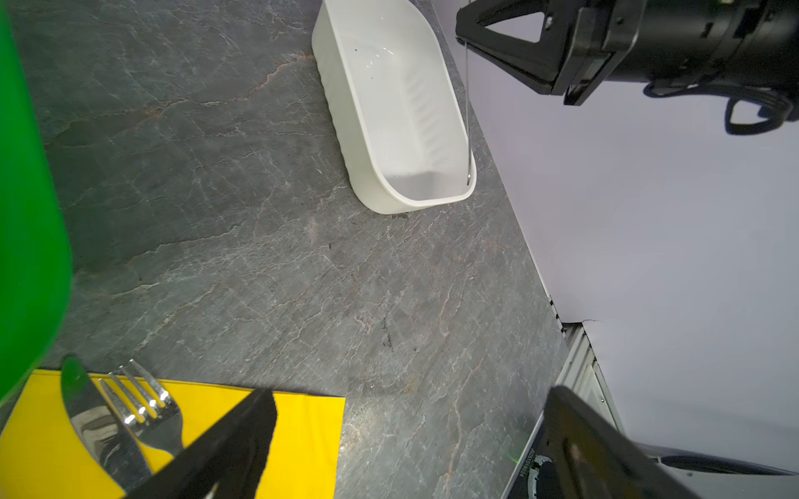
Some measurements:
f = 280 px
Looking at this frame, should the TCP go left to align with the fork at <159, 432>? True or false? True.
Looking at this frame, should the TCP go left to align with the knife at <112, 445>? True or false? True.
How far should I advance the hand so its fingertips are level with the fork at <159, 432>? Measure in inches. About 2.0 in.
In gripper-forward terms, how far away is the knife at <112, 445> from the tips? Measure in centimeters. About 4.1 cm.
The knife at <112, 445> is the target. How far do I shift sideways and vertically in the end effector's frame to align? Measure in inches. Left: 6.8 in; down: 3.5 in.
